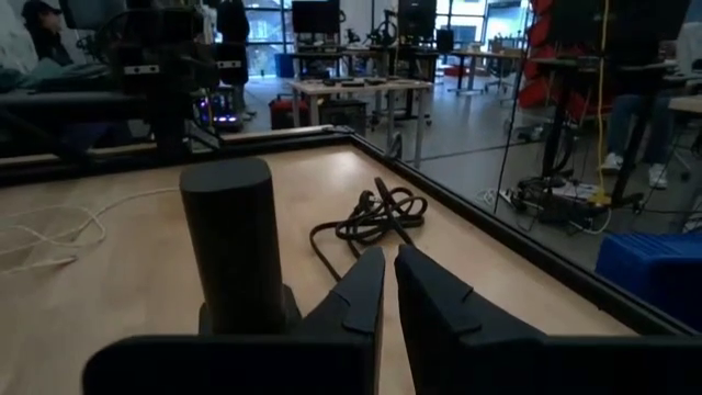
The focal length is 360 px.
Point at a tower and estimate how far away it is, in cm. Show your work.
Pixel: (239, 247)
Edges: (194, 254), (278, 242)
Size in pixels = sqrt((278 - 194)^2 + (254 - 242)^2) = 85 px
Physical size: about 5.6 cm
Distance from the camera = focal length * physical size / size in pixels = 360 * 5.6 / 85 = 23.7 cm
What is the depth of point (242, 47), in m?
0.555
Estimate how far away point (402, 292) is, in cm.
9.1
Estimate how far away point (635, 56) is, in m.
1.936
